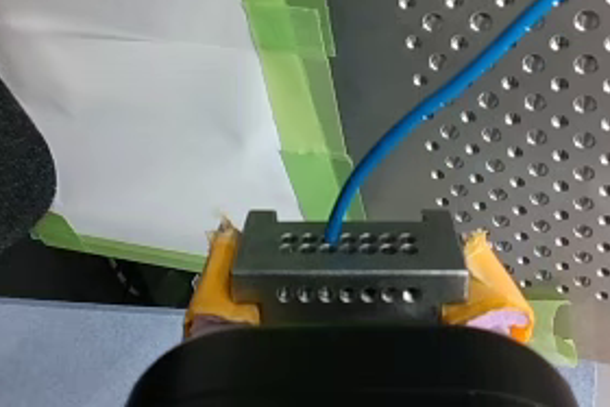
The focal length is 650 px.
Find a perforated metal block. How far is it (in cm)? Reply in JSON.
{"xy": [382, 277], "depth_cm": 11.3}
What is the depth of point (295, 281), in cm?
11.4
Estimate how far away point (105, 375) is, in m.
0.55
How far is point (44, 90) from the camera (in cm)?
45.4
